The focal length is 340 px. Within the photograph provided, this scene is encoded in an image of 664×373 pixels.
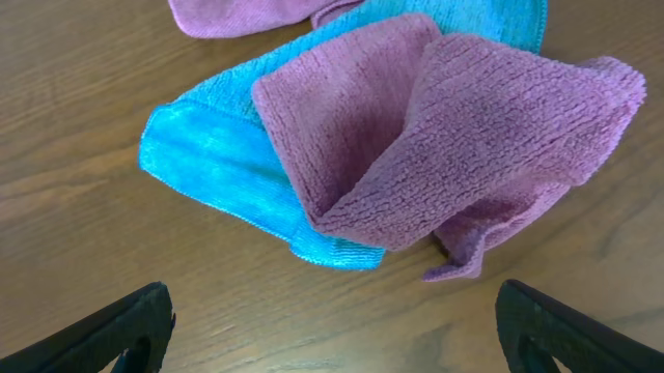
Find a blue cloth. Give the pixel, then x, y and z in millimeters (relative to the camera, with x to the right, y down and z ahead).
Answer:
(218, 165), at (-78, -14, 238)

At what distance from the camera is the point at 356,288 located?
0.216m

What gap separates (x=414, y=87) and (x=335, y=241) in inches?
3.69

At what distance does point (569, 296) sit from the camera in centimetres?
20.1

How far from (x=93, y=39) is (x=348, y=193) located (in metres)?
0.266

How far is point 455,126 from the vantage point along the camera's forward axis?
0.475 feet

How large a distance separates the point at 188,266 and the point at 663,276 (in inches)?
11.68

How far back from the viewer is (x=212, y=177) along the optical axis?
9.35 inches

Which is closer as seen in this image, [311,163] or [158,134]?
[311,163]

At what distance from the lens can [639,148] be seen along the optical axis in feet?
0.705

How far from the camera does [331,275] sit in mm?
219

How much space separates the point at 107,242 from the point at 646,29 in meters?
0.409

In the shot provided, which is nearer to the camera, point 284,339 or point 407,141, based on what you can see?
point 407,141

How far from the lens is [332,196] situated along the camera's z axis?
0.585 feet

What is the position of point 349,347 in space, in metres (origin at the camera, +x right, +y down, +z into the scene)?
(0.013, 0.101, 0.209)

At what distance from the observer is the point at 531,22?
0.732 feet

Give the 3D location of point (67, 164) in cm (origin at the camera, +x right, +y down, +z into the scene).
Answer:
(-20.3, -1.6, 26.0)

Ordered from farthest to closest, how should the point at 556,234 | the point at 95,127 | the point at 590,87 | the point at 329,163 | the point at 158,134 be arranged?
the point at 95,127, the point at 158,134, the point at 556,234, the point at 329,163, the point at 590,87

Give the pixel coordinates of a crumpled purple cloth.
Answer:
(457, 135)
